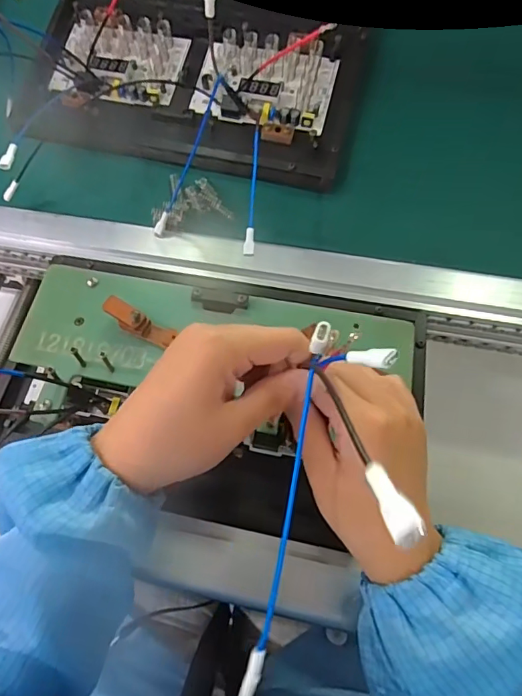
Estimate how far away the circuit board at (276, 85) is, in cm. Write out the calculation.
Edge pixels: (195, 84), (334, 84)
Actual size ≈ 13.8 cm
Apparent size = 334 - 195 = 139 px
Focal length ≈ 480 px
Depth = focal length * actual size / apparent size = 480 * 13.8 / 139 = 47.7 cm
